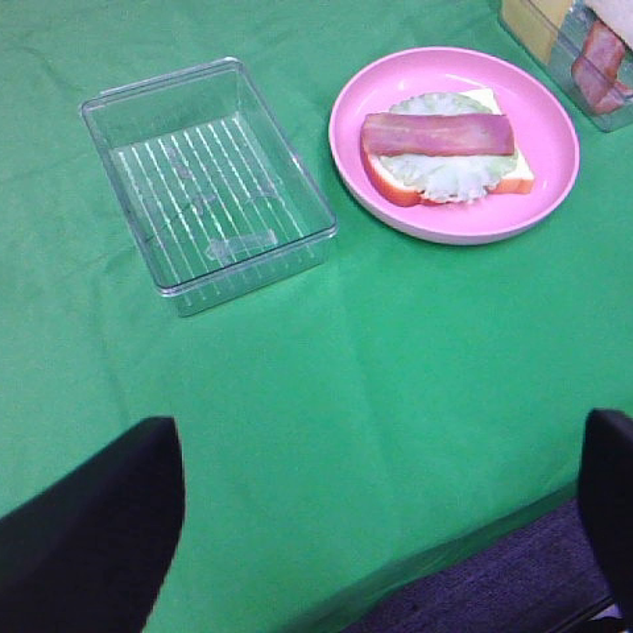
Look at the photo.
Prompt: To centre the sandwich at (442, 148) in a zoomed-in view, which direction should the view window pan, left or right?
Response: right

Prompt: Is there more horizontal room between the sandwich and the right edge of the photo than between it and the left edge?
Response: no

